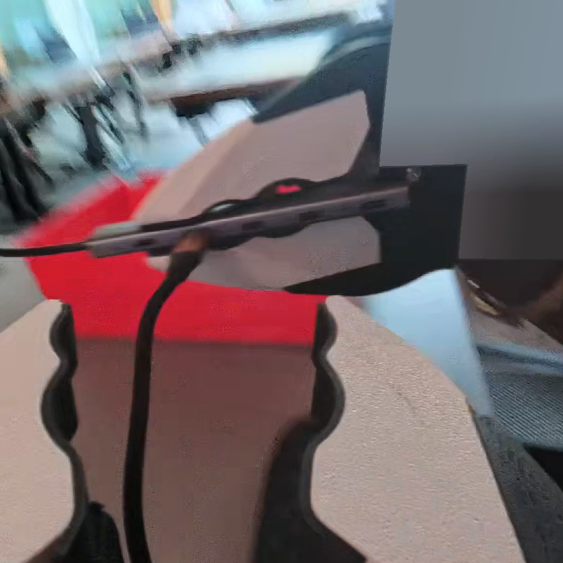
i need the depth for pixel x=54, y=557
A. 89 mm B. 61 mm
B
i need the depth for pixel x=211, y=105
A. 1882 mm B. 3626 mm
A
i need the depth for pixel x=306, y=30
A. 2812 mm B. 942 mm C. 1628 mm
A
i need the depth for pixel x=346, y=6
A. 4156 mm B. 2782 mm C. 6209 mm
B
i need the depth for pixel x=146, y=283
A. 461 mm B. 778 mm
A
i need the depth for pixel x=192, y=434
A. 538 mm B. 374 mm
B
